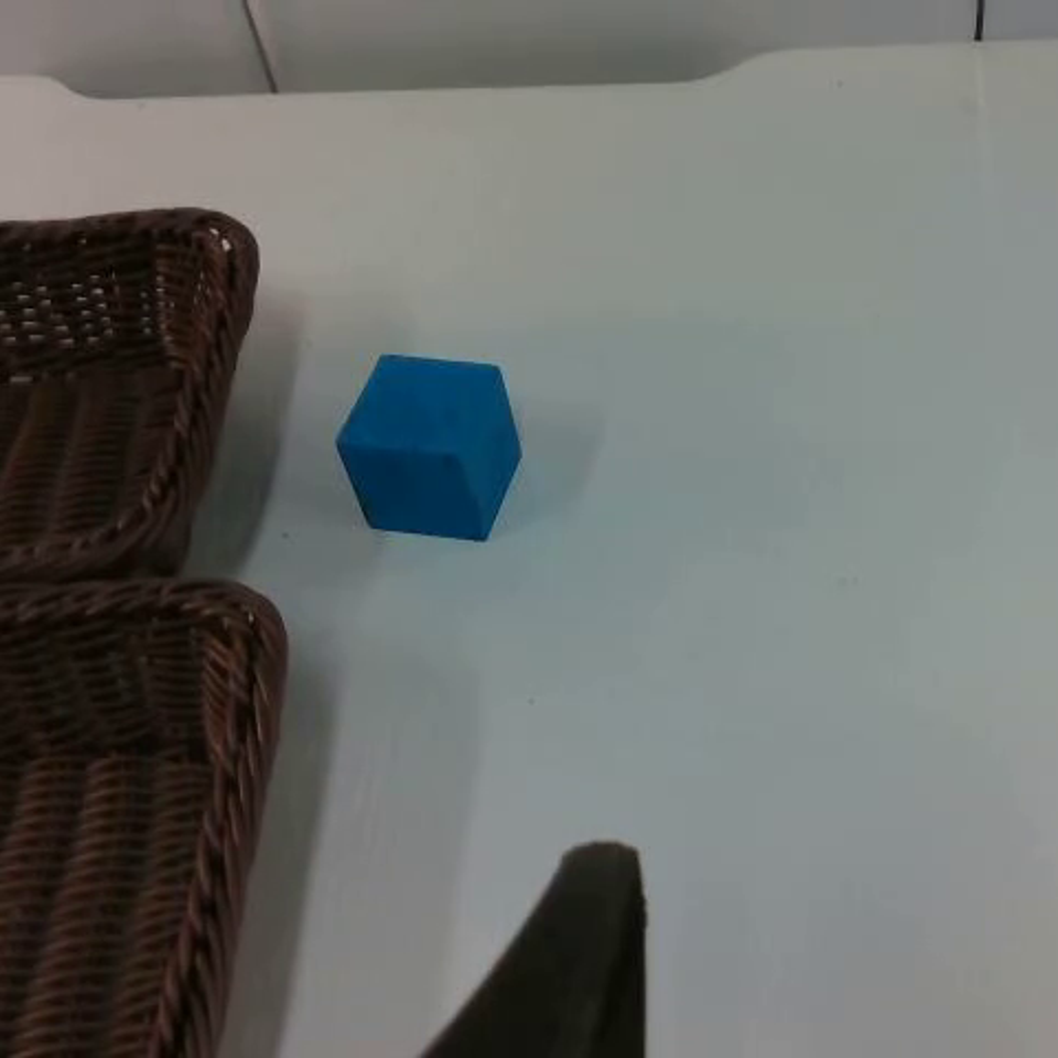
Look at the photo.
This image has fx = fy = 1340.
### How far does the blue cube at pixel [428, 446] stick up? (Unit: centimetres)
4.9

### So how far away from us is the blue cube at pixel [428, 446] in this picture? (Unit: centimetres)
48.7

